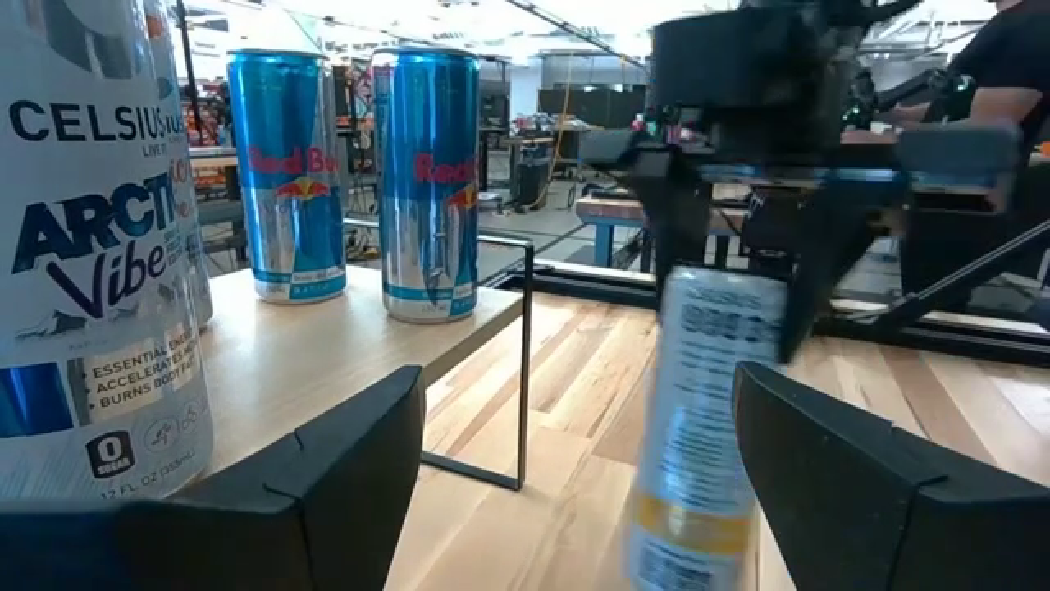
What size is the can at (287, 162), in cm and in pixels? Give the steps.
Actual size ~ 13.6 cm
Edges: (278, 51), (299, 303)
Size in the image = sqrt((299 - 278)**2 + (303 - 51)**2) = 253 px
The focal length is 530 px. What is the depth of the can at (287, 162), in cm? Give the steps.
Distance = focal length * actual size / size in the image = 530 * 13.6 / 253 = 28.5 cm
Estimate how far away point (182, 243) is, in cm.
14.7
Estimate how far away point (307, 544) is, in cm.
6.2
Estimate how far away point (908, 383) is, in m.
0.566
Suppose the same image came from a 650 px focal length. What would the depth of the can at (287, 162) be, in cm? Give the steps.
Distance = focal length * actual size / size in the image = 650 * 13.6 / 253 = 34.9 cm
